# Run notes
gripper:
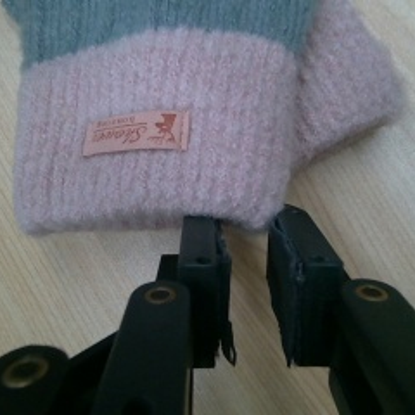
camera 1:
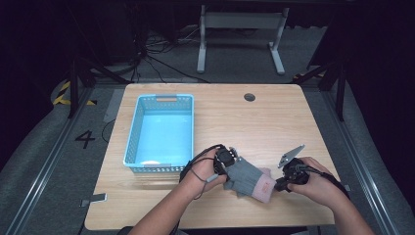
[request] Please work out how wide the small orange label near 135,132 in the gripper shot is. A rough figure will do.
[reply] 1 cm
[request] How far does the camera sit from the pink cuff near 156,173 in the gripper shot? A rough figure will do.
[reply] 10 cm
